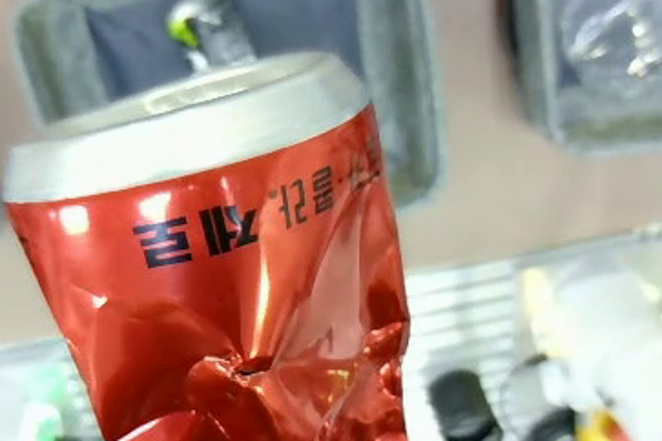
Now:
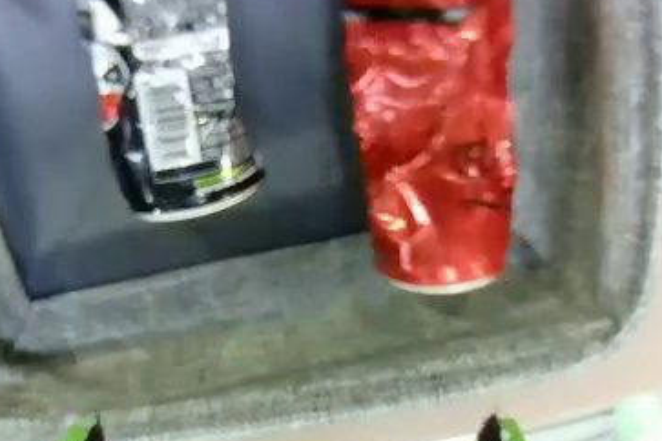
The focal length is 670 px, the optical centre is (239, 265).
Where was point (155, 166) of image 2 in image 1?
hidden
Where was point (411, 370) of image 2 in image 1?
hidden
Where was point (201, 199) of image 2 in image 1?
hidden
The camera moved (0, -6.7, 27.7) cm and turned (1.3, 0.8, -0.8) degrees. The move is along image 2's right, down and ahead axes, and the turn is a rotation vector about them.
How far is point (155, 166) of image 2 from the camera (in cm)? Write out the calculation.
In image 1: hidden, so can't triangulate
Estimated depth ≈ 21.3 cm
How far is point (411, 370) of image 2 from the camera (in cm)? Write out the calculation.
In image 1: hidden, so can't triangulate
Estimated depth ≈ 23.7 cm
